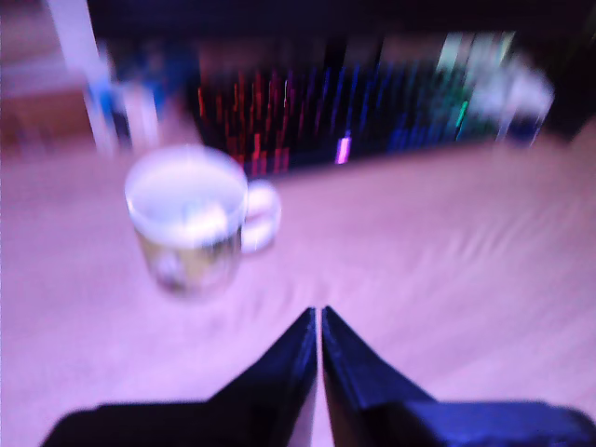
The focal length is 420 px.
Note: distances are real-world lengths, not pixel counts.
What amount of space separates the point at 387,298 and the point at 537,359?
0.125 metres

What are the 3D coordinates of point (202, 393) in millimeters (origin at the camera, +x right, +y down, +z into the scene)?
(-66, 111, 282)

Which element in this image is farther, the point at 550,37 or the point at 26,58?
the point at 550,37

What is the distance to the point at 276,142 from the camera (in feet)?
1.353

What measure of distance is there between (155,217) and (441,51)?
0.477 m

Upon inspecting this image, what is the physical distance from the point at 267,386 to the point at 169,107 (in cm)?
41.2

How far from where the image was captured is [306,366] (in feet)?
0.309

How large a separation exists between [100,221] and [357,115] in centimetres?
27.8

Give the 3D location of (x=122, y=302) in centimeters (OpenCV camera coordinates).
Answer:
(-13.4, 5.7, 31.8)

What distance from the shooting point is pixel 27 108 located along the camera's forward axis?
379mm

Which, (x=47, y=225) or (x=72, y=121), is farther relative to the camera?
(x=72, y=121)

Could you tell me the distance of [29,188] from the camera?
0.377 m

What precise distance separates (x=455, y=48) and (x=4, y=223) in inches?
23.61

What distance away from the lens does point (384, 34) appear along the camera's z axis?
1.378ft

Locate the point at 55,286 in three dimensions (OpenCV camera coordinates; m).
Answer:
(-0.185, 0.045, 0.318)

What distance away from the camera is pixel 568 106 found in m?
0.564

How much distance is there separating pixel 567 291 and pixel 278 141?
303mm

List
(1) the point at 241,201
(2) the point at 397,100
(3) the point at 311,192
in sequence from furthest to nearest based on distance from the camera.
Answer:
(2) the point at 397,100 > (3) the point at 311,192 > (1) the point at 241,201

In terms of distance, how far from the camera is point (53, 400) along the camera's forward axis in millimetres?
266

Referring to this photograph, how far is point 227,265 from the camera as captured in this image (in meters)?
0.319

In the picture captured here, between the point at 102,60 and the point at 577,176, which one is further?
the point at 577,176

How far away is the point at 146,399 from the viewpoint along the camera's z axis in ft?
0.902

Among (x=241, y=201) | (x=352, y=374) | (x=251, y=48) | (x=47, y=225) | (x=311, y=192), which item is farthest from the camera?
(x=311, y=192)
